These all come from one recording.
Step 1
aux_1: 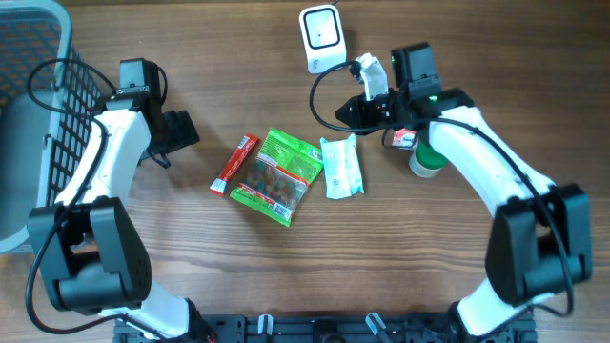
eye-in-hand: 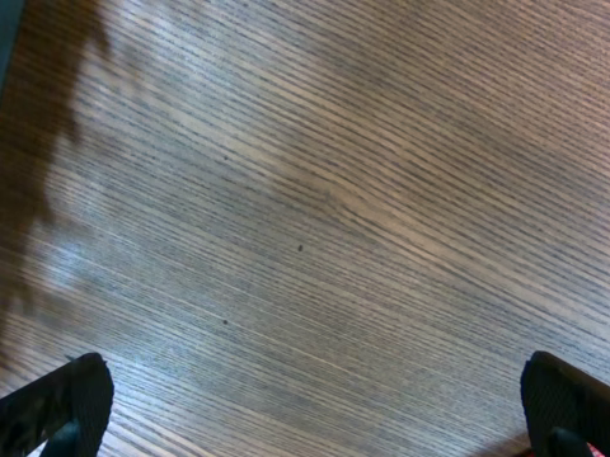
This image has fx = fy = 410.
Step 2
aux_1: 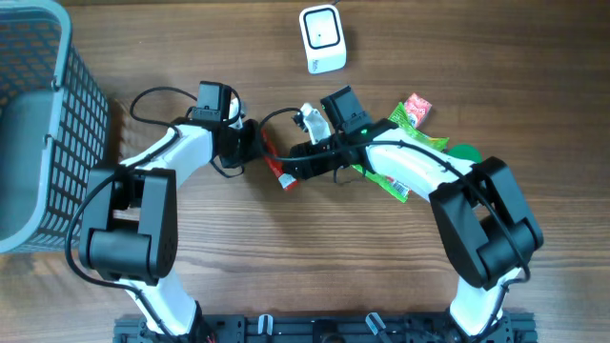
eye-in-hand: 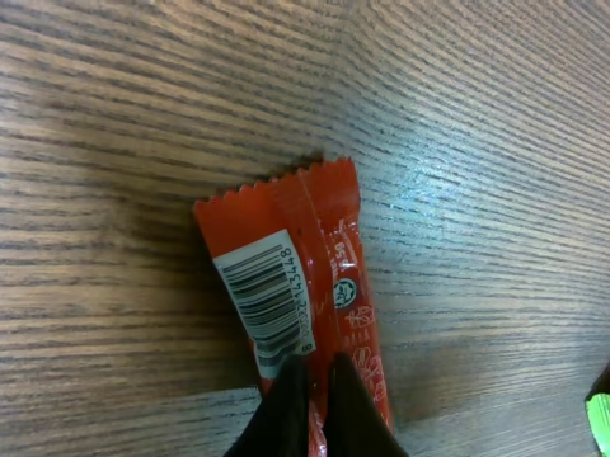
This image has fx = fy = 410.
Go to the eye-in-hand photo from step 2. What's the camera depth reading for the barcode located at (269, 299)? around 3.4 inches
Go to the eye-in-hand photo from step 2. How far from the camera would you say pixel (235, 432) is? around 4.0 inches
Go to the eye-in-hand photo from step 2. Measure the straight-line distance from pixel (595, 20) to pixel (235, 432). around 6.1 inches
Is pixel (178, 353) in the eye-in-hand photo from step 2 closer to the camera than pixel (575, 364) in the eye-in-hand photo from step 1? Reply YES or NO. YES
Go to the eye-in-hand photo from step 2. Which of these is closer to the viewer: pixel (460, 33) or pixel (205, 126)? pixel (205, 126)
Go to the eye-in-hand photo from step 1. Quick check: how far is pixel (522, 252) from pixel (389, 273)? around 2.0 inches
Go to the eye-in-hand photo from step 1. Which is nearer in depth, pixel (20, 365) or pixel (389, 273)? pixel (389, 273)
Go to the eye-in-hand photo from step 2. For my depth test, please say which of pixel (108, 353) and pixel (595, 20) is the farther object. pixel (595, 20)
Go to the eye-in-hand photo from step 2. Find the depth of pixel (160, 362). around 3.4 inches
